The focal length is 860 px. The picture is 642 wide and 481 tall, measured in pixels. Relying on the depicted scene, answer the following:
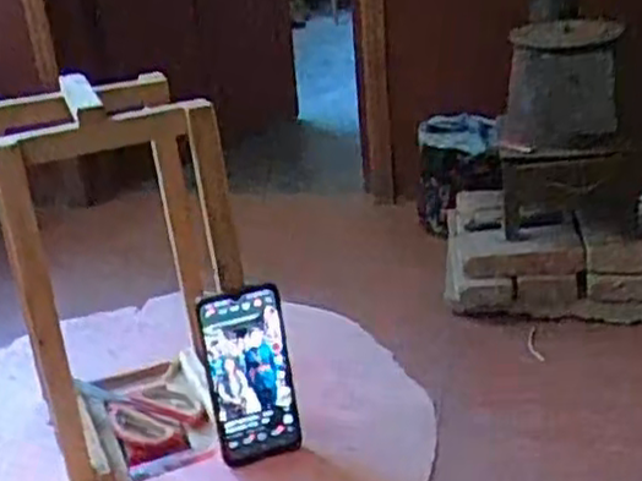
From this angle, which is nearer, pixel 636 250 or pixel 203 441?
pixel 203 441

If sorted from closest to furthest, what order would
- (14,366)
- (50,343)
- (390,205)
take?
(50,343), (14,366), (390,205)

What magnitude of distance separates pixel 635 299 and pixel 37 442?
1272 mm

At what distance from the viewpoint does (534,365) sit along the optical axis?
1619mm

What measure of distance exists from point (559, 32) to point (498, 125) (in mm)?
404

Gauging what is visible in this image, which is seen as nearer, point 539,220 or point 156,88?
point 156,88

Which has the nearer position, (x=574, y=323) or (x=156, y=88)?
(x=156, y=88)

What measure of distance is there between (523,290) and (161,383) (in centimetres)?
97.0

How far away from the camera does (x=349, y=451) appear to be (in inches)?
31.33

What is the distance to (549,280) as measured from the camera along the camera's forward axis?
1.693 m

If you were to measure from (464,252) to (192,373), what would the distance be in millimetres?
1041

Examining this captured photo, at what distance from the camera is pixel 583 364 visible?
1.586 metres

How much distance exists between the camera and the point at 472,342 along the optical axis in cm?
176.7

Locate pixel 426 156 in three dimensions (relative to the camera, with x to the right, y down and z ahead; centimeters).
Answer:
(24.7, -19.8, 203.2)

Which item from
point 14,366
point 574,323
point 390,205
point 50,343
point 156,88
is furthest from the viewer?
point 390,205

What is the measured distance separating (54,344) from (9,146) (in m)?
0.179

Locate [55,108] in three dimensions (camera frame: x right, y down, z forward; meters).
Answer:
(-0.240, -0.120, 0.763)

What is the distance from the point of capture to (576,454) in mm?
1455

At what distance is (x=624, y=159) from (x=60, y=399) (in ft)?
4.643

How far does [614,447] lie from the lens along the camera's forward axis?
4.767 ft

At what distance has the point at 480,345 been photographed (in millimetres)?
1753

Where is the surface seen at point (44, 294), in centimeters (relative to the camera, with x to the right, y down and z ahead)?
(-22.8, 4.5, 69.4)

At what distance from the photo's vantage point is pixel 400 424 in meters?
0.844
